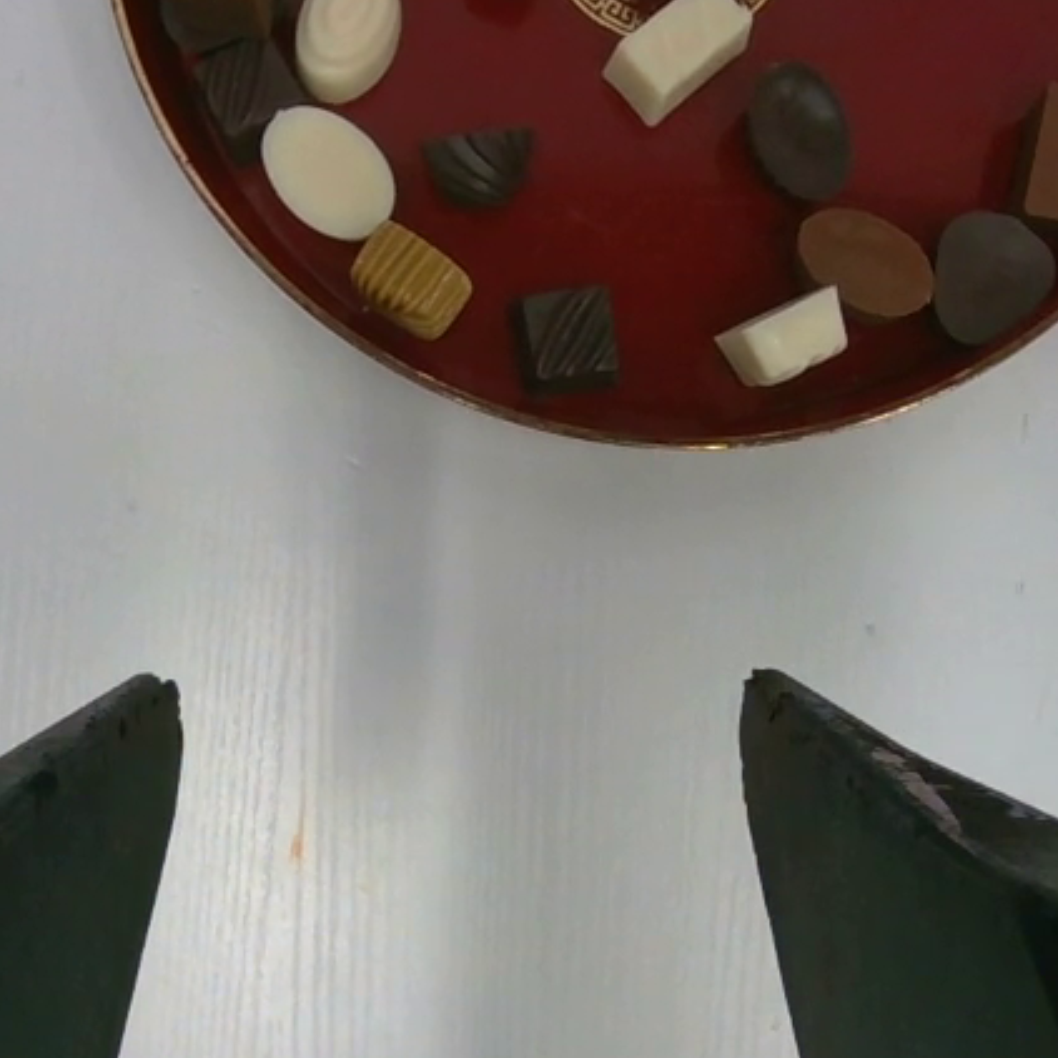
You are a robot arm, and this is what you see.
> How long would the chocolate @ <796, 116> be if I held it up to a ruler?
3.7 centimeters
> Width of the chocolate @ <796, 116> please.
2.5 centimeters
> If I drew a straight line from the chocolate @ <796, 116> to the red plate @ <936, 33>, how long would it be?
5.7 centimeters
